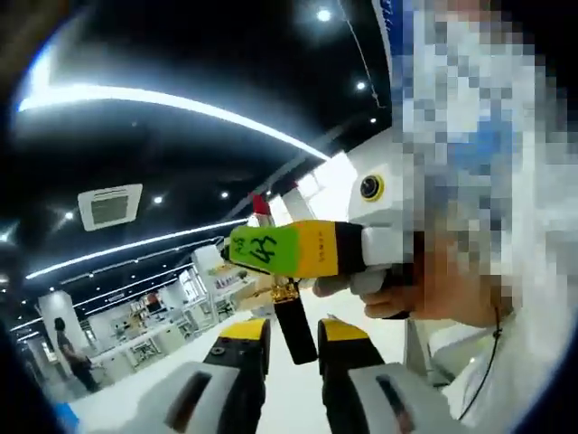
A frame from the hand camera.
which one closer to camera, pixel (227,212) or pixel (380,118)?
Answer:
pixel (380,118)
What's the distance between pixel (380,118) and pixel (178,140)?
Answer:
around 14.2 feet
From the camera's point of view, is pixel (155,287) or pixel (188,140) farther away?
Answer:
pixel (155,287)
whats closer to the camera pixel (215,171) or pixel (178,140)
Answer:
pixel (178,140)
